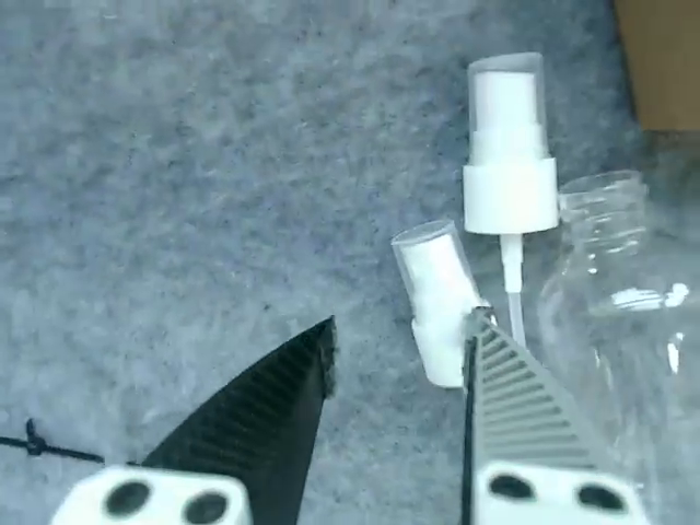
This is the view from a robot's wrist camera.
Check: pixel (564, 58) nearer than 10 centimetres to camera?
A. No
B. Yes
A
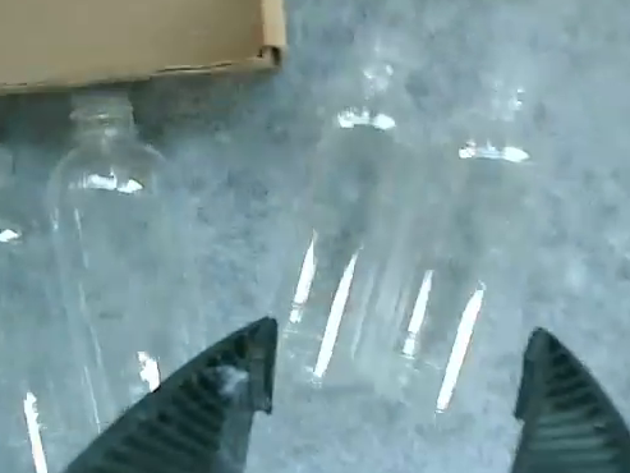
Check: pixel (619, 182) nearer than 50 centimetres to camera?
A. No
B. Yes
B
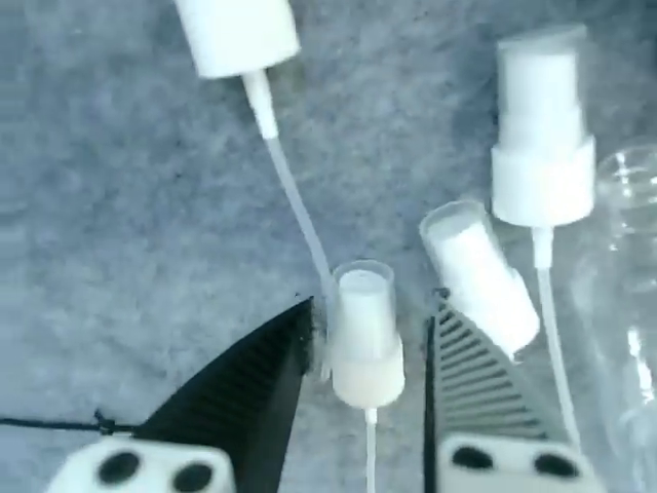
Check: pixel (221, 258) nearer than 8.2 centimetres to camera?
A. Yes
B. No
B
